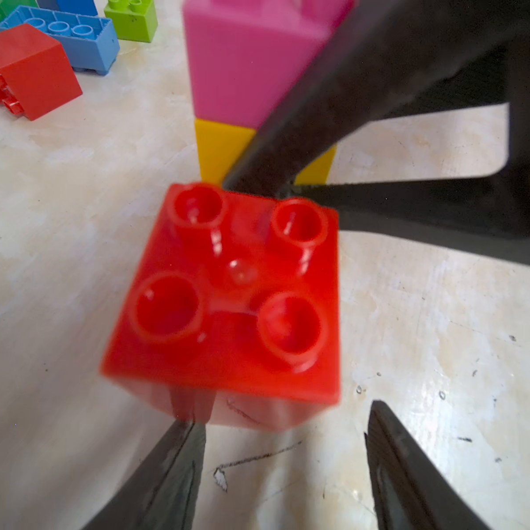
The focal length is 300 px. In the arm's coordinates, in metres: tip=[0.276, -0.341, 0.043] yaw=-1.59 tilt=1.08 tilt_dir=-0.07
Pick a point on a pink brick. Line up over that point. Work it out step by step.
Pink brick: at (244, 68)
Where the gripper would land: (273, 432)
Error right in the picture ≈ -0.015 m
Error up in the picture ≈ 0.042 m
Picture right, in the arm's axes = (cos(yaw), sin(yaw)) = (cos(-1.59), sin(-1.59)) = (-0.019, -1.000)
Picture up, in the arm's axes = (-sin(yaw), cos(yaw)) = (1.000, -0.019)
Move = error right × picture right + error up × picture up = -0.015 × (-0.019, -1.000) + 0.042 × (1.000, -0.019) = (0.042, 0.014) m
Goal = tip + move = (0.276, -0.341) + (0.042, 0.014) = (0.318, -0.327) m
Distance to move = √(0.042² + 0.014²) = 0.044 m
Already lined up (within 0.02 m)? 0.044 ≥ 0.02, so no
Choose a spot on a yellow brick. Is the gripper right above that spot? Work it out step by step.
Yellow brick: at (220, 147)
Where the gripper would land: (273, 432)
Error right in the picture ≈ -0.020 m
Error up in the picture ≈ 0.043 m
Picture right, in the arm's axes = (cos(yaw), sin(yaw)) = (cos(-1.59), sin(-1.59)) = (-0.019, -1.000)
Picture up, in the arm's axes = (-sin(yaw), cos(yaw)) = (1.000, -0.019)
Move = error right × picture right + error up × picture up = -0.020 × (-0.019, -1.000) + 0.043 × (1.000, -0.019) = (0.043, 0.019) m
Goal = tip + move = (0.276, -0.341) + (0.043, 0.019) = (0.319, -0.322) m
Distance to move = √(0.043² + 0.019²) = 0.047 m
Lined up (within 0.02 m)? 0.047 ≥ 0.02, so no
